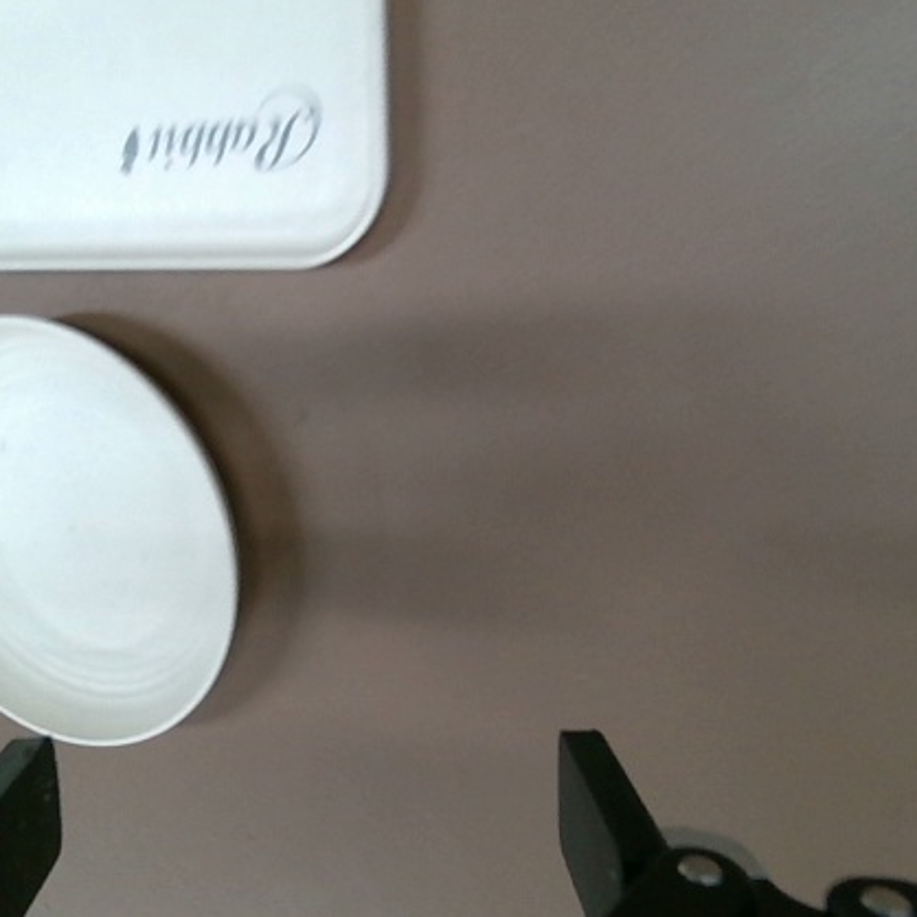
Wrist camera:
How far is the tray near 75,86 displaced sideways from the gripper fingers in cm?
10.2 cm left
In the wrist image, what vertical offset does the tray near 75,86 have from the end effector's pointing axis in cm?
17.9 cm up
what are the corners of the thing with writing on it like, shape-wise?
rounded
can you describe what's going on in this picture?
a gripper with dark fingers is over a plain brownish surface. on the left there's a round white dish-like object, partly cut off by the edge, and above it the corner of a white tray-like item with upside-down script writing on it. the rest of the surface is mostly empty, with some soft shadows.
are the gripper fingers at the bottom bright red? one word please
black
